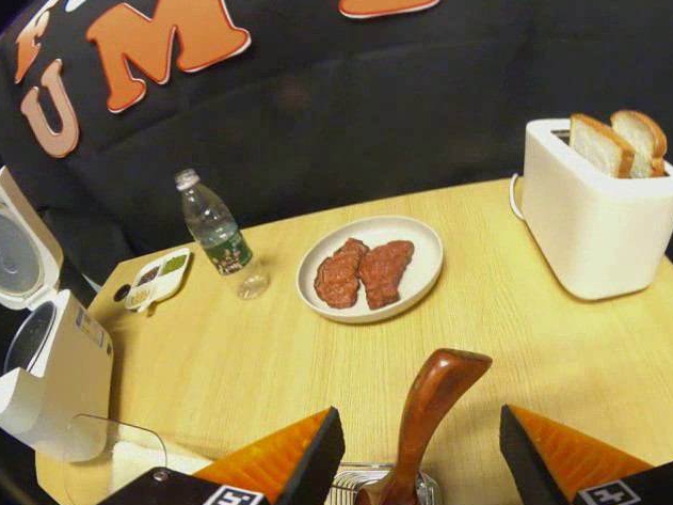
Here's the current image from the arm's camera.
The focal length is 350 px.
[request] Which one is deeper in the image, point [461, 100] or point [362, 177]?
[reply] Point [362, 177]
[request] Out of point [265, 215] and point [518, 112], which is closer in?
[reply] Point [518, 112]
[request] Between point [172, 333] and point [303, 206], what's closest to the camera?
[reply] Point [172, 333]
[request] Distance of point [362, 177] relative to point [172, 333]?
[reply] ~0.455 m
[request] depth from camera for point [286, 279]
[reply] ~0.514 m
